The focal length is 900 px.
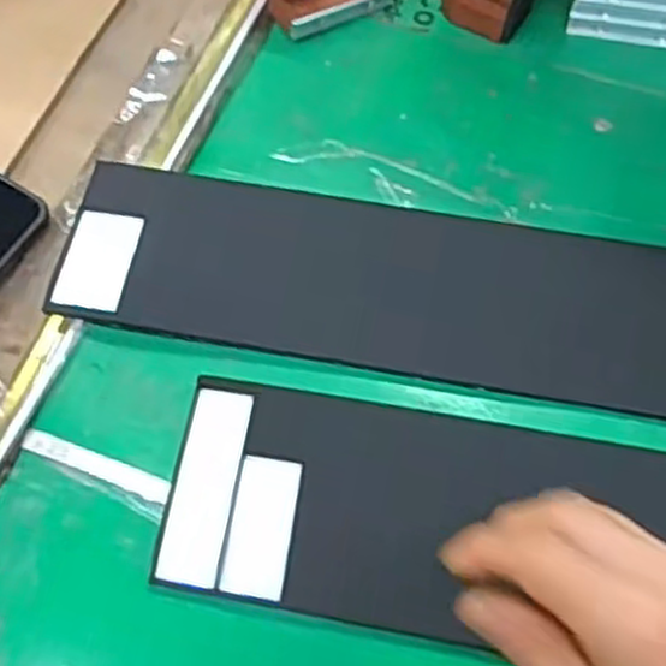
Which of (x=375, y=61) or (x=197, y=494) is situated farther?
(x=375, y=61)

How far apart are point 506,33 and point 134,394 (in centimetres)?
32.9

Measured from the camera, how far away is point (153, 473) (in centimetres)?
43.1

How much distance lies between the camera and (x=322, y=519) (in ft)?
1.39

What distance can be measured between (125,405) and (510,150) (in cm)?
26.5

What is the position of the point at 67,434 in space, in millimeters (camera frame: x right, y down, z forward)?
(-127, 47, 440)

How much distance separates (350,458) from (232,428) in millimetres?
57

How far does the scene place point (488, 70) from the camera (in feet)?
1.84

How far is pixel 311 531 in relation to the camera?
1.380 ft

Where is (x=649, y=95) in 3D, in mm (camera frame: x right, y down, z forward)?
(195, -148, 554)

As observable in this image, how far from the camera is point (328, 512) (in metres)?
0.43

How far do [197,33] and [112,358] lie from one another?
23.3 centimetres

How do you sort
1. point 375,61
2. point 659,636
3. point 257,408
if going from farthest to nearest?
point 375,61
point 257,408
point 659,636

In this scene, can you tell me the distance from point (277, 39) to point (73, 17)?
0.434 ft

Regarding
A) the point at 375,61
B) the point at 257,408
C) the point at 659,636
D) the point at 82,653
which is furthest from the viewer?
the point at 375,61

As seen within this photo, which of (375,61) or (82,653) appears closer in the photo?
(82,653)

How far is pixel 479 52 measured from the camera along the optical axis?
1.866 ft

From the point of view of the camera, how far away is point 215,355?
46.3 centimetres

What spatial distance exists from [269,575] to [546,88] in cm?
33.5

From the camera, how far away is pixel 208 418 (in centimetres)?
44.2

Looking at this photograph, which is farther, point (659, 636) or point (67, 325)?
point (67, 325)

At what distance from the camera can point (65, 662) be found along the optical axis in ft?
1.30

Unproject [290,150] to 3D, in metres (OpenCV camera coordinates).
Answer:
(-0.025, -0.108, 0.524)
